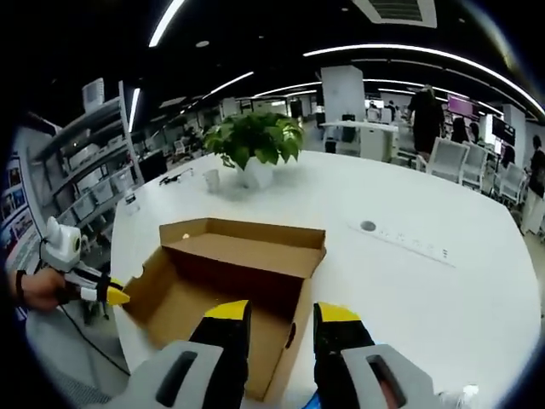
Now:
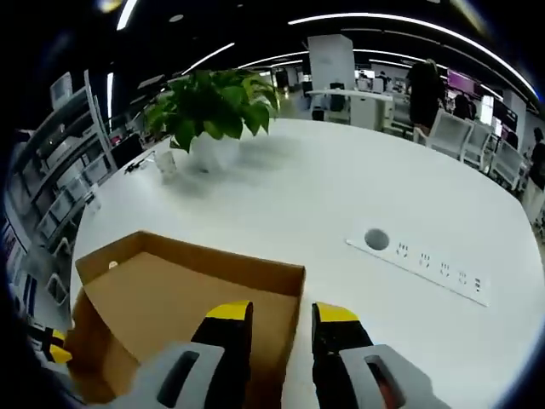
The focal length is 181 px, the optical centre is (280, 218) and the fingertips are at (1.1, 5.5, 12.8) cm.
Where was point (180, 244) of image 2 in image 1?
[239, 223]
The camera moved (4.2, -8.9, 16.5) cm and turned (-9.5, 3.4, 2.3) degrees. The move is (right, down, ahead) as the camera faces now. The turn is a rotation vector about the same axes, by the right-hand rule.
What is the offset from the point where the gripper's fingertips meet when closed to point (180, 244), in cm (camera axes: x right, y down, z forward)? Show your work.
Match in image 1: (239, 223)
Lens distortion: too large to triangulate
Depth ≈ 22.5 cm
Right of the camera ≈ -14.1 cm
Down from the camera ≈ 3.7 cm
Offset = (right, down, depth) − fingertips = (-14.1, 3.7, 22.5) − (1.1, 5.5, 12.8) = (-15.2, -1.8, 9.7) cm
Between the fingers? no
